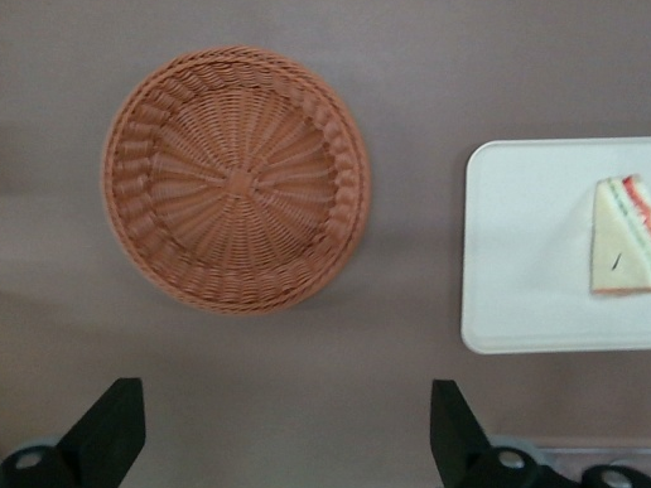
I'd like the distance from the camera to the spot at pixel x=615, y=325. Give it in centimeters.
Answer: ~61.7 centimeters
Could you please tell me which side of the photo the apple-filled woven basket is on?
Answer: The woven basket is on the left, but it is empty rather than filled with apples.
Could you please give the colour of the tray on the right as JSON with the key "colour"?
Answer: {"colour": "white"}
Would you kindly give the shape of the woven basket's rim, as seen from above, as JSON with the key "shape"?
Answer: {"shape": "round"}
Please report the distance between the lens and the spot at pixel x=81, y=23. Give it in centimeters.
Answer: ~54.3 centimeters
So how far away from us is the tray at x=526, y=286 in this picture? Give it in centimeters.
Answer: ~60.6 centimeters
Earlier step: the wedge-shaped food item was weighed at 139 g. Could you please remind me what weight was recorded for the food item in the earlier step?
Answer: 139 g
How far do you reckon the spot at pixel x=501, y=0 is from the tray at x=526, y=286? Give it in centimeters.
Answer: ~33.6 centimeters
